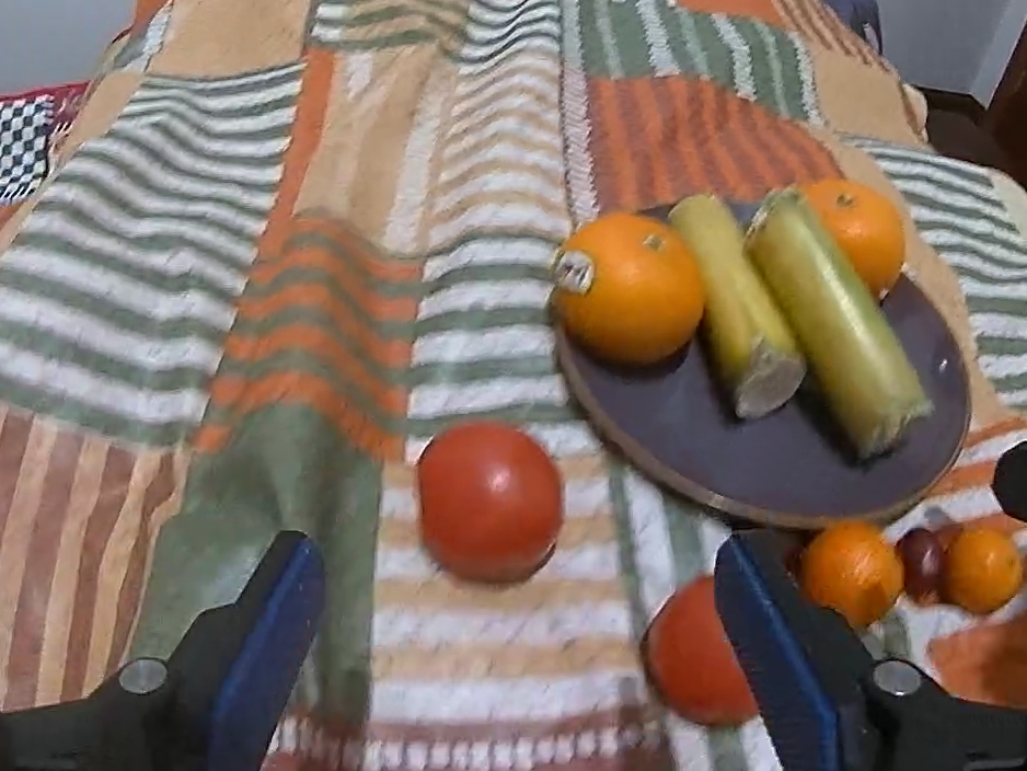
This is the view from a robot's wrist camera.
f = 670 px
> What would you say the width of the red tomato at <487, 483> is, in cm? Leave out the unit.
4.4
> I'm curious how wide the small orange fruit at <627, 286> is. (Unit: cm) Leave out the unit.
5.9
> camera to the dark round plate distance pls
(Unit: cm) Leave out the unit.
24.6
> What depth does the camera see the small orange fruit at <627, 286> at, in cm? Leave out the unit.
24.7
